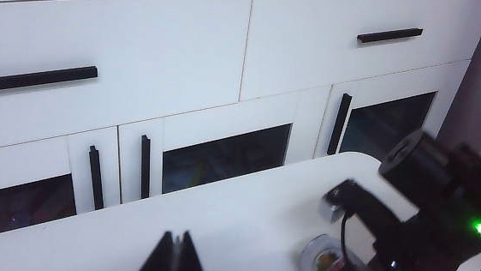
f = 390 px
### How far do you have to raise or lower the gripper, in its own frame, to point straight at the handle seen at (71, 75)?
down: 14.1 centimeters

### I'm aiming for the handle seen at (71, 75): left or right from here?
left

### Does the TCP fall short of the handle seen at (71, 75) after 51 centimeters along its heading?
no

